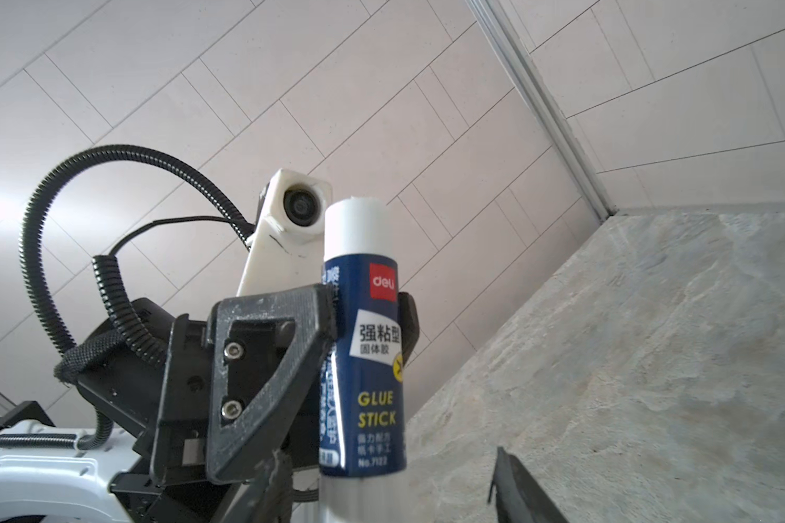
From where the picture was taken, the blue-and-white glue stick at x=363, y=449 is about 0.09 m away.
